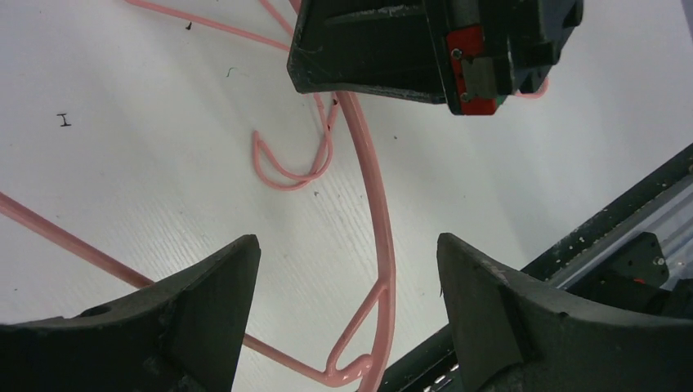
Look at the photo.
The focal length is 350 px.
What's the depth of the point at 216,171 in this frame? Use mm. 286 millimetres
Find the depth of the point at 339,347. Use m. 0.323 metres
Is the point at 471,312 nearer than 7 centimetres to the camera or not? no
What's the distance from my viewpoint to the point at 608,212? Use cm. 41.3 centimetres
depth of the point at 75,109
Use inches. 10.1 inches
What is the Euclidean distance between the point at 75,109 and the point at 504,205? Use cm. 38.5 centimetres
